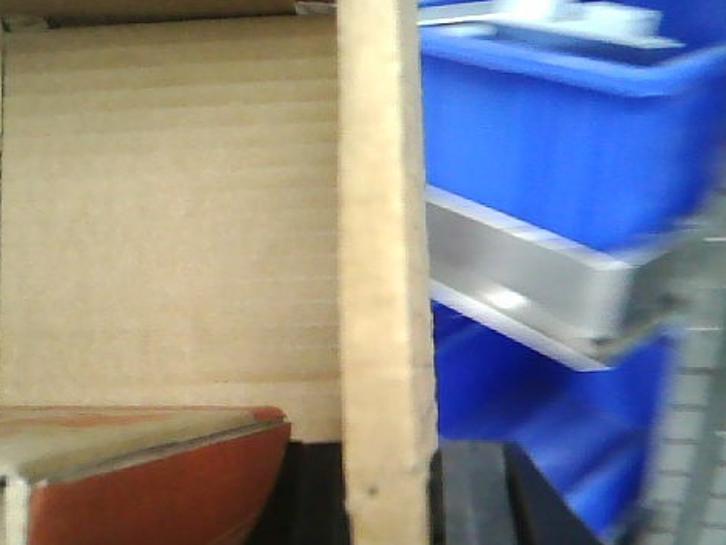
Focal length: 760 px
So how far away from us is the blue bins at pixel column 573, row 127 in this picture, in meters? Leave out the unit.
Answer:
0.579
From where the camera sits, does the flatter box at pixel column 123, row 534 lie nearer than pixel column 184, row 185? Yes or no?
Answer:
yes
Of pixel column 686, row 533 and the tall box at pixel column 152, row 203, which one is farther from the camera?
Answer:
pixel column 686, row 533
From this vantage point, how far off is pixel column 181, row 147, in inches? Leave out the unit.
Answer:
11.0
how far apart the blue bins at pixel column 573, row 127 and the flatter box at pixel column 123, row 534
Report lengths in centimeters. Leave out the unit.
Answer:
51.2
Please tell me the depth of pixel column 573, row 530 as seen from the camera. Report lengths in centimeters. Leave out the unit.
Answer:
8.6
